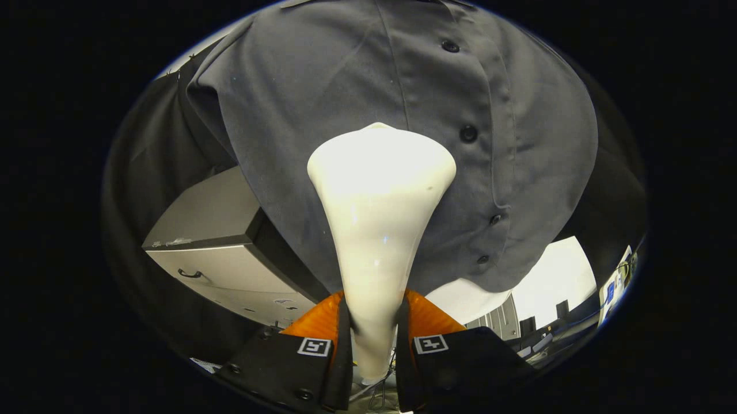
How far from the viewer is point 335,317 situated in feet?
0.275

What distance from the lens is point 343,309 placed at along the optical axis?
0.305ft

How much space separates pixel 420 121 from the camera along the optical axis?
11.9 centimetres

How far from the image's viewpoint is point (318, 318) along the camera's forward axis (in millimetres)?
80

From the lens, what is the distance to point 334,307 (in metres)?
0.095

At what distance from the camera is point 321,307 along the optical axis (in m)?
0.094

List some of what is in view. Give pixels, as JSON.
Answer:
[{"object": "garment steamer", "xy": [380, 190]}, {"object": "grey shirt", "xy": [322, 86]}, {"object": "button placket", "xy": [469, 133]}]

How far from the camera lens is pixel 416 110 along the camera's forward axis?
0.115 m

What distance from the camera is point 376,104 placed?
4.41 inches
